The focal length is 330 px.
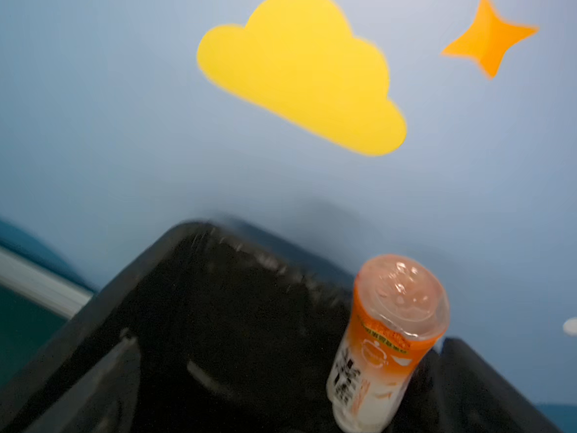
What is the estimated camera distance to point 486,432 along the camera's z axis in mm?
84

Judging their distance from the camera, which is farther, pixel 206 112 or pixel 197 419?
pixel 197 419

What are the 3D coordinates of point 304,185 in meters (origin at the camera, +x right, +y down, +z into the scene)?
(0.020, -0.039, 0.414)

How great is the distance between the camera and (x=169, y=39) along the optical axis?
35.1 centimetres

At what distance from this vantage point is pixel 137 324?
292 mm

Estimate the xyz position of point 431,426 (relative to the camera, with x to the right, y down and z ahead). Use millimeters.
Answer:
(122, 165, 311)

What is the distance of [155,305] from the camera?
1.032 feet

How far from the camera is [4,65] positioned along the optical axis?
41.1 centimetres

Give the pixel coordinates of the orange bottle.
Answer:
(385, 346)

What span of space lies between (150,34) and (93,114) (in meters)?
0.140

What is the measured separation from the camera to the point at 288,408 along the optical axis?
439 mm

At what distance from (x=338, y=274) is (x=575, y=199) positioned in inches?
10.91

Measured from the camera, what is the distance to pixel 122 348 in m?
0.094

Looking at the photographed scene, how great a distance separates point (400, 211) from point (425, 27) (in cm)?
19.2

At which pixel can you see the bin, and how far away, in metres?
(218,245), 0.349 metres

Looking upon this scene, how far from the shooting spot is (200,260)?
14.03 inches

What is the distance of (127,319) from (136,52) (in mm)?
276

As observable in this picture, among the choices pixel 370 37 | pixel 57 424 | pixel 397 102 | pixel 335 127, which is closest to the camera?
pixel 57 424

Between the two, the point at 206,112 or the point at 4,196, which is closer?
the point at 206,112
